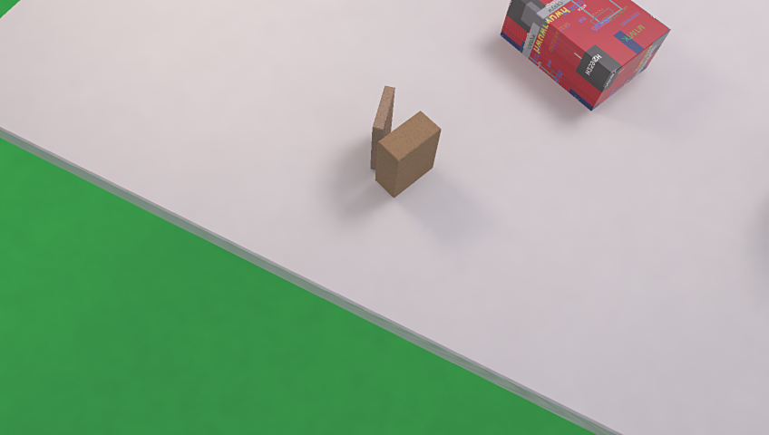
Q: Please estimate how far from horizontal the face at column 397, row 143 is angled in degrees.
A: 0°
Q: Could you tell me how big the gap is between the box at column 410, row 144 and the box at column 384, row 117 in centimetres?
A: 0.5 cm
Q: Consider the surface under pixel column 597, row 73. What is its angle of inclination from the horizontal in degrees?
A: 90°
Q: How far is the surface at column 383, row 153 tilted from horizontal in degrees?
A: 89°
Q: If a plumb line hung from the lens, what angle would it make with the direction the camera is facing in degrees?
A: 27°
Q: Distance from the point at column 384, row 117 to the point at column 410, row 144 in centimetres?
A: 3.5 cm
